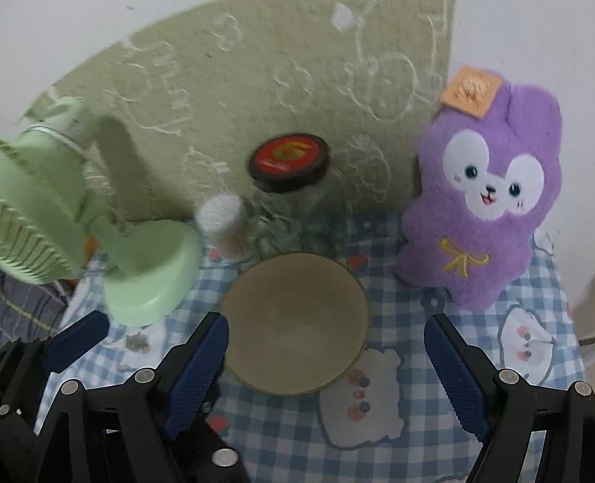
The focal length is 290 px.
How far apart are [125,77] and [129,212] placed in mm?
254

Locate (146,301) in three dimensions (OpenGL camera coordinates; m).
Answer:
(-0.188, -0.074, -0.317)

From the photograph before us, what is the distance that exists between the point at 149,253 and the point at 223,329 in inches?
12.11

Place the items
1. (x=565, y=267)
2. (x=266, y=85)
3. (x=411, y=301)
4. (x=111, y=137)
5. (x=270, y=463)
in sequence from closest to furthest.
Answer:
(x=270, y=463), (x=266, y=85), (x=411, y=301), (x=111, y=137), (x=565, y=267)

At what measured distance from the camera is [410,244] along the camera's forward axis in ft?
0.86

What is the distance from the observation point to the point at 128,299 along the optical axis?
32.3cm

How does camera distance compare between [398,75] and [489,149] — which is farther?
[398,75]

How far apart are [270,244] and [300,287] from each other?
0.05m

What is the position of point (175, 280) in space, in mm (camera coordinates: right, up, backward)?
(-152, -48, -332)

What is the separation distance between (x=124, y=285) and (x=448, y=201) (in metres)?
0.39

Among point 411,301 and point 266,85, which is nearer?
point 266,85

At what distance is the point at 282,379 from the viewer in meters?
0.19

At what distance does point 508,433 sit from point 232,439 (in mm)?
251

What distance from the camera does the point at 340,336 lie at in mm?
220

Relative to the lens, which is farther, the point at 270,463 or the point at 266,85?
the point at 266,85

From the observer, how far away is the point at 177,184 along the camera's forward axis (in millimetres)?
373

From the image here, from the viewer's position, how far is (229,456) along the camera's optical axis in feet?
0.22

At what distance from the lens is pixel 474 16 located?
151 millimetres

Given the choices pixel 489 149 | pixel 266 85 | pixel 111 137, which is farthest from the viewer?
pixel 111 137

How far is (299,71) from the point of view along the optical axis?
0.23 m

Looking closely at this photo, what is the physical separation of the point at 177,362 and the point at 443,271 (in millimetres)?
228

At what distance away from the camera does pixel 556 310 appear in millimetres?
216

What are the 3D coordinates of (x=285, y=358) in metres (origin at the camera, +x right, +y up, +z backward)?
(-0.011, -0.096, -0.224)
